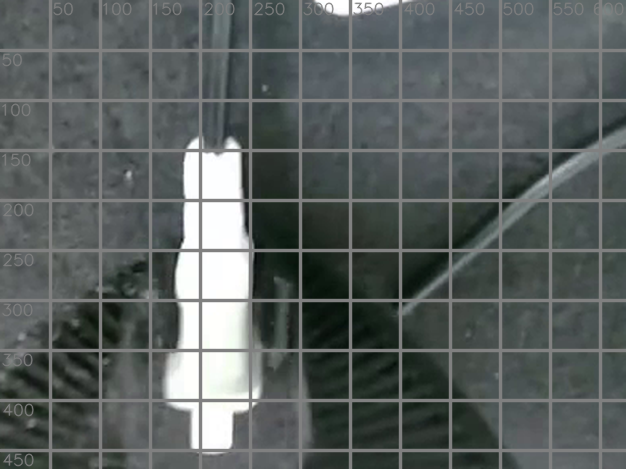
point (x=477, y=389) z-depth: 14.0 cm
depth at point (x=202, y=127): 10.5 cm
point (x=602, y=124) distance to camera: 10.9 cm
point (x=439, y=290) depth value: 12.6 cm
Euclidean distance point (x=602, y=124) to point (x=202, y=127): 5.7 cm
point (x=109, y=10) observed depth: 9.5 cm
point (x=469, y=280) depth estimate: 12.5 cm
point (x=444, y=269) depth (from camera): 12.3 cm
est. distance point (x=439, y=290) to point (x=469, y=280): 0.5 cm
